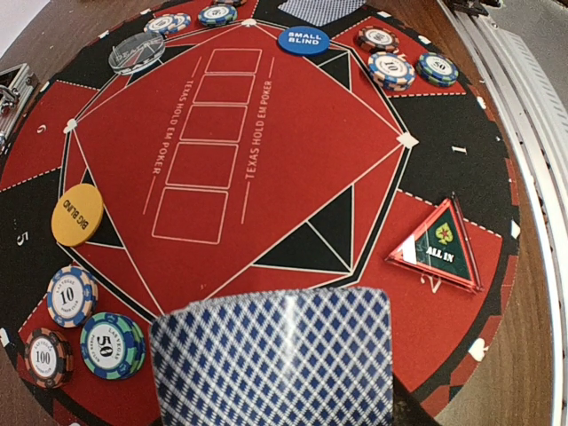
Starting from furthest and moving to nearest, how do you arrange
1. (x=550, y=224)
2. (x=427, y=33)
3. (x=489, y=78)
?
(x=427, y=33) → (x=489, y=78) → (x=550, y=224)

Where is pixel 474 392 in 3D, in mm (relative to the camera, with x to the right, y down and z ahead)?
(115, 107, 143)

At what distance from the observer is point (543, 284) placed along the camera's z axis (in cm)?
16.8

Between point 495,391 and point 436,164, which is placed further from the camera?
point 436,164

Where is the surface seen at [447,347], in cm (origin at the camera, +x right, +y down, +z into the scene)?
(9.4, 7.5, 15.3)

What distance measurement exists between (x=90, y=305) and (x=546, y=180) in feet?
1.205

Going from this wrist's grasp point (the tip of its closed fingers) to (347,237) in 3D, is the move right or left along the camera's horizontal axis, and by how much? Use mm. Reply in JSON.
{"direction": "right", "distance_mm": 32}

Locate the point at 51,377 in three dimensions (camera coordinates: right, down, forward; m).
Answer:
(-0.153, 0.098, 0.128)

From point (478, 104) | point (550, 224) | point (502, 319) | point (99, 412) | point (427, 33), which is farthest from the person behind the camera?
point (427, 33)

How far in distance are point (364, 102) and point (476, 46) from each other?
0.680ft

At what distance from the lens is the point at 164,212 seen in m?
0.181

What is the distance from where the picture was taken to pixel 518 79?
0.249 metres

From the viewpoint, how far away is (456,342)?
15.4 centimetres

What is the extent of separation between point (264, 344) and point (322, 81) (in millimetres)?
220

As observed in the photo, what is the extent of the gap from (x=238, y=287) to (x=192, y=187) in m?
0.073

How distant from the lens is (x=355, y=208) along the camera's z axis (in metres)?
0.185

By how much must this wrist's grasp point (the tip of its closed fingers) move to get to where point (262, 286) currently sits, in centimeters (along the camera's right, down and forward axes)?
(-1.8, -1.7, 7.3)

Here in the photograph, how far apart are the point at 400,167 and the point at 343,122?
53 millimetres

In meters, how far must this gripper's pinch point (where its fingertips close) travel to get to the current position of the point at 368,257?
0.097

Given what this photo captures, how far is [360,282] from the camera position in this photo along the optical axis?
0.168 m

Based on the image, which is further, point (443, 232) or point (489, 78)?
point (489, 78)

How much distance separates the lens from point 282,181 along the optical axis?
191 millimetres

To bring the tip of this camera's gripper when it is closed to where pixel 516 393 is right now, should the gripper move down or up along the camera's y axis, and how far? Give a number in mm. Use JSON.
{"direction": "down", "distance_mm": 64}

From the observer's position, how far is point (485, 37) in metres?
0.279

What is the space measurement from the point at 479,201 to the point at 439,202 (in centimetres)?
3.6

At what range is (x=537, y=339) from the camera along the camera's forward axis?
0.503ft
